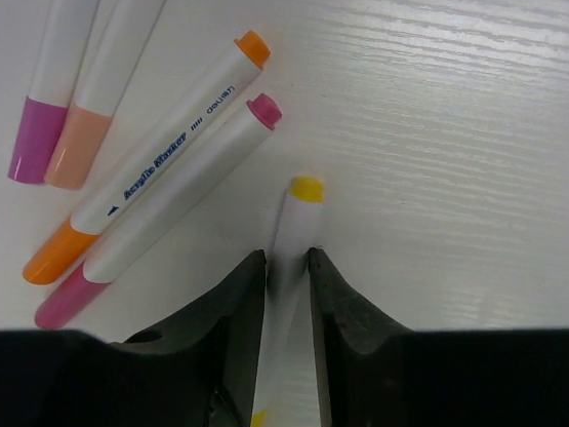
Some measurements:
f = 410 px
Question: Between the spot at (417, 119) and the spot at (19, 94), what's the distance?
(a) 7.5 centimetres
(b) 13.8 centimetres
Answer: b

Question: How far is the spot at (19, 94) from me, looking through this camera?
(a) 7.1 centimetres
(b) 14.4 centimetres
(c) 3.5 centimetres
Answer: b

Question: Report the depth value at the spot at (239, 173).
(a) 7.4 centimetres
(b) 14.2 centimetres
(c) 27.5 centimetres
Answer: b

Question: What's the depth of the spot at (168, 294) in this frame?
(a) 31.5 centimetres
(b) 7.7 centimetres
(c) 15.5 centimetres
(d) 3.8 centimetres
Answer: c

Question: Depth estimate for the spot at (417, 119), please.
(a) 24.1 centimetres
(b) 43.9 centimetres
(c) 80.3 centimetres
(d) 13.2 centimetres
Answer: d

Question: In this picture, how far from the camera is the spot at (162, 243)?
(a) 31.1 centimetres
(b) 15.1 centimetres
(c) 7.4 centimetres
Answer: b

